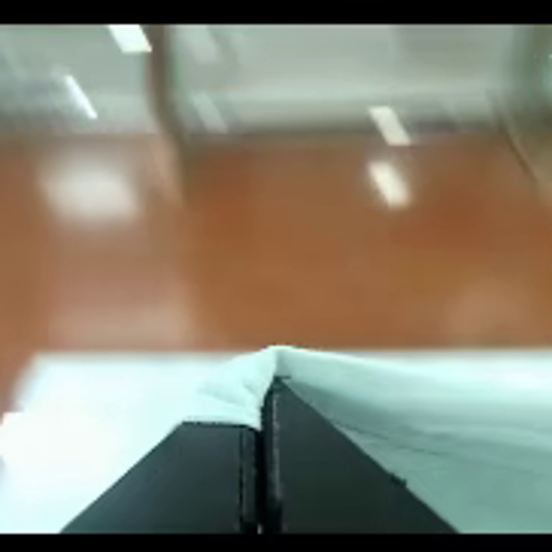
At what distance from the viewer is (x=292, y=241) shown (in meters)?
1.073

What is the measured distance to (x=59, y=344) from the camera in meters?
0.917

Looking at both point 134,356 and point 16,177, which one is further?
point 16,177

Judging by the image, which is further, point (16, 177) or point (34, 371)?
point (16, 177)

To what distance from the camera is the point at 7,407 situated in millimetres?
837

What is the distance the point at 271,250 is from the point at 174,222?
0.551 ft

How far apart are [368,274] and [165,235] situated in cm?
31.3

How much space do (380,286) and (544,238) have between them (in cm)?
26.9

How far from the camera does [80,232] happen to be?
3.638ft

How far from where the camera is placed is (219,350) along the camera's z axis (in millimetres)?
899

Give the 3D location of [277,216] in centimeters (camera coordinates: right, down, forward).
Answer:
(0.2, -9.1, 112.4)

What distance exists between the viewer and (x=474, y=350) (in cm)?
88.5

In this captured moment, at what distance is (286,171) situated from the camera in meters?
1.229

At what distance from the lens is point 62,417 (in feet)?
2.704

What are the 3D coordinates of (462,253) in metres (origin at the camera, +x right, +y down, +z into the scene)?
(0.265, -0.032, 1.039)

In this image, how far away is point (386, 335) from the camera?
2.990 ft

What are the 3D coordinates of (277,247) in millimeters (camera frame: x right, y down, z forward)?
(2, -42, 1062)

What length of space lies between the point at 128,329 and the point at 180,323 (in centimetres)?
6.6

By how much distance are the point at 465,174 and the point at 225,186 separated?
15.52 inches

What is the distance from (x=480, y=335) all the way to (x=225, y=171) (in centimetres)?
53.5
